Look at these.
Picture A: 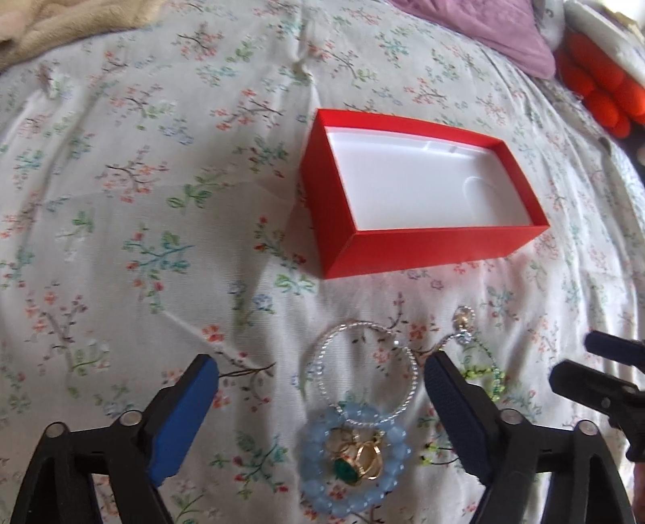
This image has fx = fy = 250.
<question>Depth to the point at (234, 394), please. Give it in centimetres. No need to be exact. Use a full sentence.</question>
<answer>Looking through the camera, the point at (234, 394) is about 15 cm away.</answer>
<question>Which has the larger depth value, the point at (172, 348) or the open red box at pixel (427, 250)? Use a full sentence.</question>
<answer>Of the point at (172, 348) and the open red box at pixel (427, 250), the one farther from the camera is the open red box at pixel (427, 250).</answer>
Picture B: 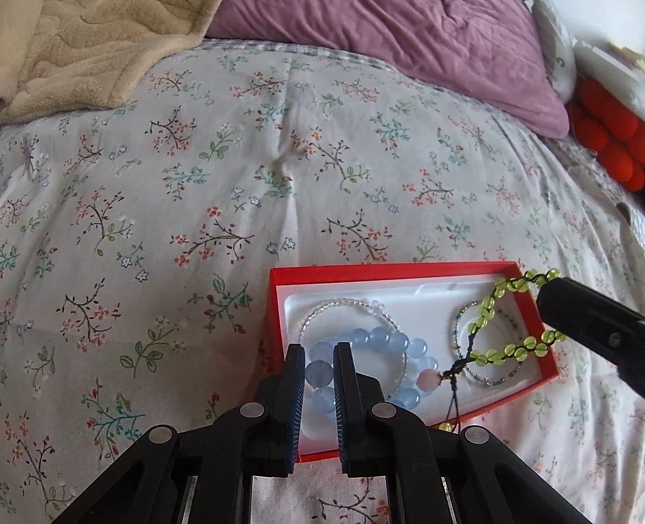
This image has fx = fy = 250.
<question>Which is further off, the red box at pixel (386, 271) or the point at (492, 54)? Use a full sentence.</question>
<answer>Given the red box at pixel (386, 271) and the point at (492, 54), the farther one from the lens is the point at (492, 54).</answer>
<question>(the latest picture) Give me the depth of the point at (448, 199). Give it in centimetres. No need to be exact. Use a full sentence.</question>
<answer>The z-distance from the camera to the point at (448, 199) is 28 cm.</answer>
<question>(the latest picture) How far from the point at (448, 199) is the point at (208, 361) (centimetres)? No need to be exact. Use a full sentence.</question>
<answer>From the point at (208, 361) to the point at (448, 199) it is 27 cm.</answer>
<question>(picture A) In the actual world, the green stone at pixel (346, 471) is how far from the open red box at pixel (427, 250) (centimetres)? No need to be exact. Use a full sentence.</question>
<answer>The distance separating the green stone at pixel (346, 471) and the open red box at pixel (427, 250) is roughly 14 cm.</answer>
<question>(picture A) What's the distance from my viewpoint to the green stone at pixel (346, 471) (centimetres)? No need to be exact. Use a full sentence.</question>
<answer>The scene depth at the green stone at pixel (346, 471) is 14 cm.</answer>
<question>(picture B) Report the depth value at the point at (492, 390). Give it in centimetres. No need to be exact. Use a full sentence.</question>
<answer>Seen from the camera, the point at (492, 390) lies at a depth of 15 cm.</answer>
